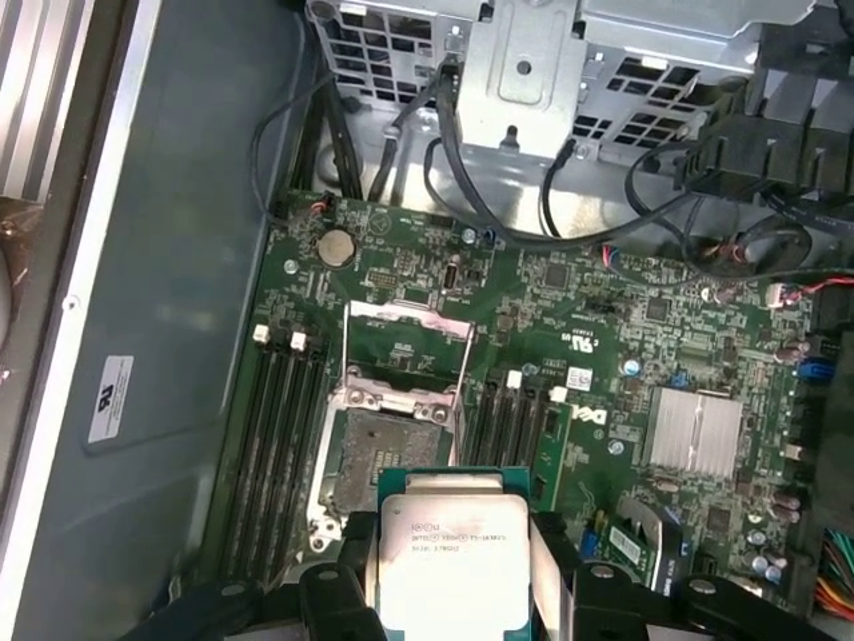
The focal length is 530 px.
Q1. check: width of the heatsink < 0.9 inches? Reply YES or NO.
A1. NO

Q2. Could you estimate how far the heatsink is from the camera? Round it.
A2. About 11 inches from the camera.

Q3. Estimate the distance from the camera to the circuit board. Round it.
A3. Depth: 11 inches.

